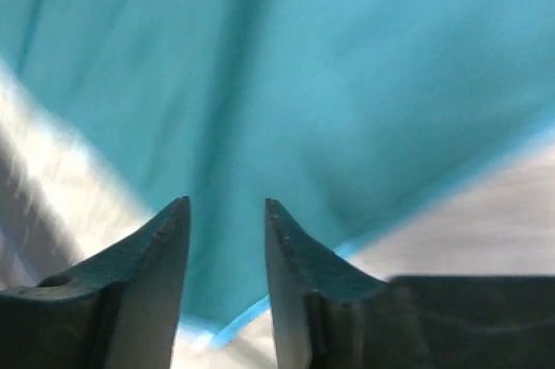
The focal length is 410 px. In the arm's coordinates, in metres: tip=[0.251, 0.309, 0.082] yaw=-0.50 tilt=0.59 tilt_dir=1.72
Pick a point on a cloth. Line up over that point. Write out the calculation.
Cloth: at (338, 68)
Where the gripper would land: (281, 143)
Error right in the image ≈ 0.024 m
Error up in the image ≈ 0.041 m
Image right, in the arm's axes = (cos(yaw), sin(yaw)) = (cos(-0.50), sin(-0.50)) = (0.878, -0.479)
Image up, in the arm's axes = (-sin(yaw), cos(yaw)) = (0.479, 0.878)
Move = error right × image right + error up × image up = 0.024 × (0.878, -0.479) + 0.041 × (0.479, 0.878) = (0.041, 0.025) m
New position = tip + move = (0.251, 0.309) + (0.041, 0.025) = (0.292, 0.334) m
Distance to move = √(0.041² + 0.025²) = 0.048 m
Lined up before moving (within 0.02 m)? 0.048 ≥ 0.02, so no
